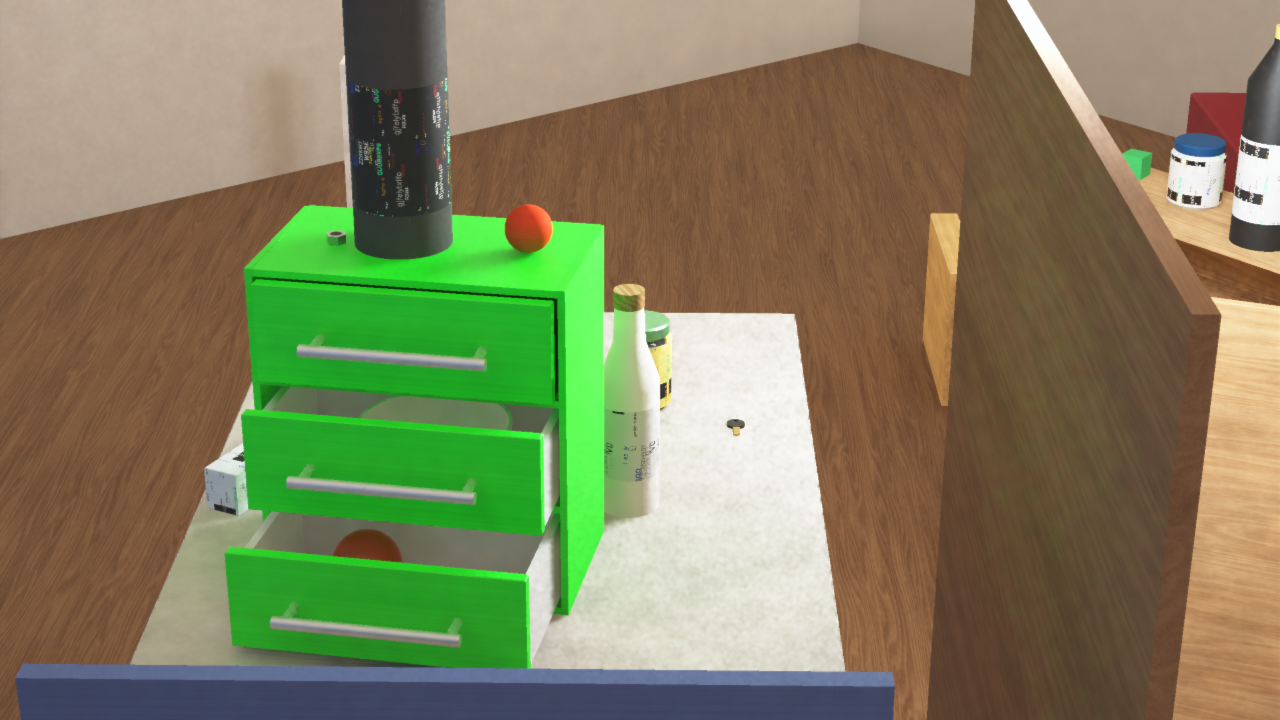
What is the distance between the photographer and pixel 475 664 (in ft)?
6.05

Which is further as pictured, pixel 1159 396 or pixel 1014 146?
pixel 1014 146

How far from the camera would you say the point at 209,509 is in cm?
213.6

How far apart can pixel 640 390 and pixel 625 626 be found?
9.93 inches

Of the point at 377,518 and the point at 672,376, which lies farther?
the point at 672,376

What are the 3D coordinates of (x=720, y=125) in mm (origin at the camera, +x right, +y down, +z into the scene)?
(223, -648, 5933)

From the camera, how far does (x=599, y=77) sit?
20.028 ft

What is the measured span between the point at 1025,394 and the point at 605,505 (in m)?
0.43

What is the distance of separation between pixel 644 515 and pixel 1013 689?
1.356 feet

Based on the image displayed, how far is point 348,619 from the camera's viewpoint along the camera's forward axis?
6.069 feet

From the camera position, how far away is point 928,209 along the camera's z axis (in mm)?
5306

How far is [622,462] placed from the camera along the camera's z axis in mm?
2099

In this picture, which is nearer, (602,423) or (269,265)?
(269,265)

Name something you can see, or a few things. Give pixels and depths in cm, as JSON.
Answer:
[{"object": "nut", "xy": [336, 238], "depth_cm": 191.9}, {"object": "bottle", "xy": [630, 412], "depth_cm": 207.7}]

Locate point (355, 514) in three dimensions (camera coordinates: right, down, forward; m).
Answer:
(-0.249, 0.135, 1.879)

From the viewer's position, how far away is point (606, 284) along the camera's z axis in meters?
4.84

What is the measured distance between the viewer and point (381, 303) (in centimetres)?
184.5

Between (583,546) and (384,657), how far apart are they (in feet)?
0.76
